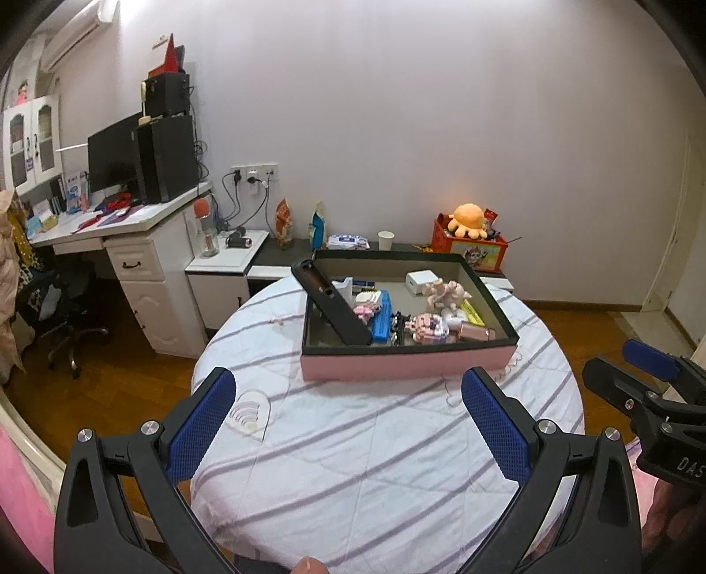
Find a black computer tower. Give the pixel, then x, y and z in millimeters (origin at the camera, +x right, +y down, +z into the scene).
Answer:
[168,161], at (-742, -539, 866)

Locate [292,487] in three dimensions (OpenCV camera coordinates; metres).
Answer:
(-0.051, 0.188, 0.208)

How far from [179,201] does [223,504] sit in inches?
44.40

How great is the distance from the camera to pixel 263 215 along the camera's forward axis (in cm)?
130.6

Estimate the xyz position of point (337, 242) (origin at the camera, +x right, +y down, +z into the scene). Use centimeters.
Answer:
(-4.1, -23.2, 128.7)

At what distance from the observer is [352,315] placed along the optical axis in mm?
373

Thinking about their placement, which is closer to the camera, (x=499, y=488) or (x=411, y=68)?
(x=499, y=488)

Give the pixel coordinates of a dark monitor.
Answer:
[113,152]

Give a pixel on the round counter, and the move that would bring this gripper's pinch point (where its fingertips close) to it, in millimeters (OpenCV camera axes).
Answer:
(384,446), offset (41, 129, 120)

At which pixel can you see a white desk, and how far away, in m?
(133, 247), 0.806 m

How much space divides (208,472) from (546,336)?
21.04 inches

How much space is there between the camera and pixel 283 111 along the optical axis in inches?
40.11

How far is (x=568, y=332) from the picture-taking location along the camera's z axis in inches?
54.98

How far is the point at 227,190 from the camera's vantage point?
1.222m

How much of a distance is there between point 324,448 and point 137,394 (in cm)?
125.1

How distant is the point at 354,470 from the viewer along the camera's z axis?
227 millimetres

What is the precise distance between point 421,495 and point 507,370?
22.1 cm

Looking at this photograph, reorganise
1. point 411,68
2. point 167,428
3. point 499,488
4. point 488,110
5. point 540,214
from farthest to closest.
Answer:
1. point 540,214
2. point 488,110
3. point 411,68
4. point 499,488
5. point 167,428

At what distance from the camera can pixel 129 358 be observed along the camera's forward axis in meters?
1.108

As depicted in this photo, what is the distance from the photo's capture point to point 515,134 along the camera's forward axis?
1003 mm

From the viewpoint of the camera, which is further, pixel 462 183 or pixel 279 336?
pixel 462 183
